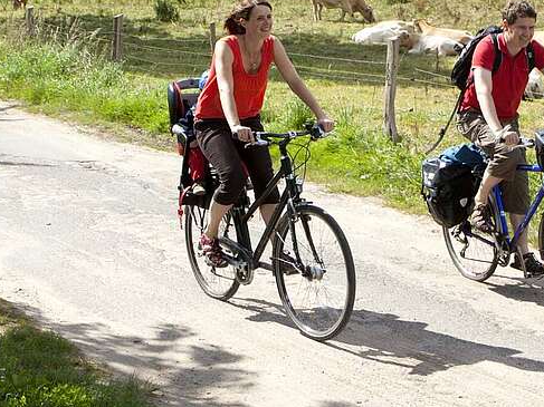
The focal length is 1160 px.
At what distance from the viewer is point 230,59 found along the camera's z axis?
5894 mm

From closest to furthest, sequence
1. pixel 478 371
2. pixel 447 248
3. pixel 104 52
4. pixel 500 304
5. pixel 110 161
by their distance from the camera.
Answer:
pixel 478 371, pixel 500 304, pixel 447 248, pixel 110 161, pixel 104 52

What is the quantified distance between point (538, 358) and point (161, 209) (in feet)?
13.4

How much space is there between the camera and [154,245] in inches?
314

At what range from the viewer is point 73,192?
384 inches

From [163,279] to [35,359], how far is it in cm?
181

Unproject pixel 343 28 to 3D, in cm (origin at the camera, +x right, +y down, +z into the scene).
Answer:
(181, -446, 2962)

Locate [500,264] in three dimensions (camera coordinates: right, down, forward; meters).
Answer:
(1.33, 0.36, 6.86)

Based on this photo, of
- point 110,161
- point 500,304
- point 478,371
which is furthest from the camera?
point 110,161

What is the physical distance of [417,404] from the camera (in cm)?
511

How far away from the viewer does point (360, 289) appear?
6.98 metres

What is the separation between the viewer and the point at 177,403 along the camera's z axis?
506 cm

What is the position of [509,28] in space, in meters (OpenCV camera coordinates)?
(1.29, -0.95, 6.37)

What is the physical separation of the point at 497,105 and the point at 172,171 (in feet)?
15.7

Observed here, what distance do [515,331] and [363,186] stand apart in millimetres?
3987

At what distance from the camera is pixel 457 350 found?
5.85 meters

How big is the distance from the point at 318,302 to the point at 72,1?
38.1m

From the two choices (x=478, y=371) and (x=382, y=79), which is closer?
(x=478, y=371)

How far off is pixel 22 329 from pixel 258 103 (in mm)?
1697

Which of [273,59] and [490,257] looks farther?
[490,257]

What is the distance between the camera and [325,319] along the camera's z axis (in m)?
6.03

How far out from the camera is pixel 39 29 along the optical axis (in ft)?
62.8
